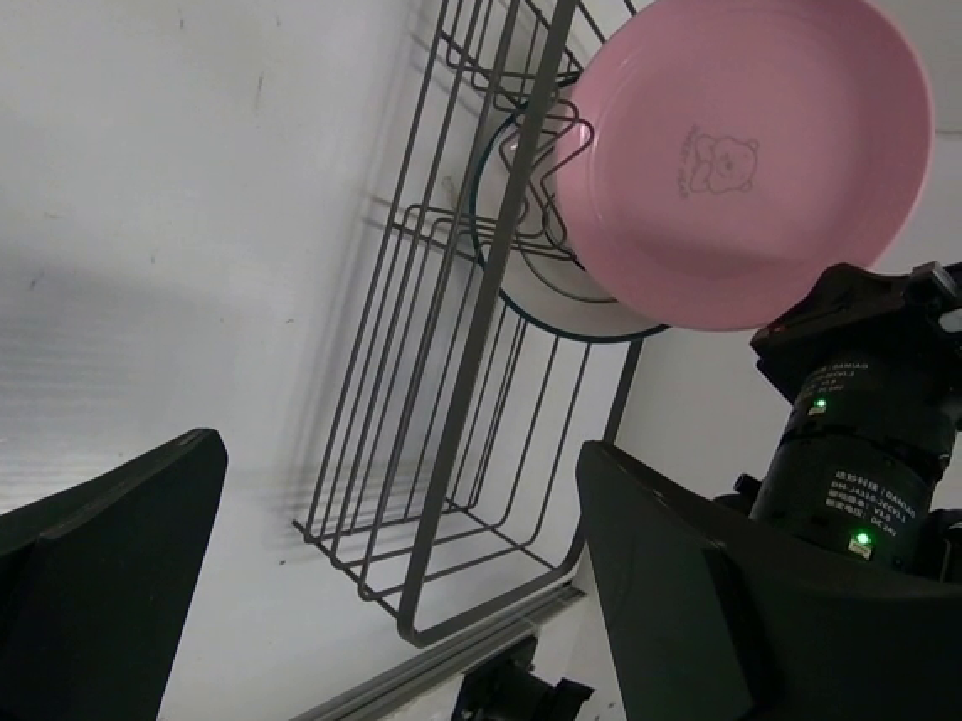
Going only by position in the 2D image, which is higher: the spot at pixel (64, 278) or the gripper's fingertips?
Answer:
The spot at pixel (64, 278) is higher in the 2D image.
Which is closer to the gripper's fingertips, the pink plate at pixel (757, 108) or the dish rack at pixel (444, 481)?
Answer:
That's the dish rack.
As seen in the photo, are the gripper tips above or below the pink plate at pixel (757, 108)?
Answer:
In the photo, the gripper tips are below the pink plate at pixel (757, 108).
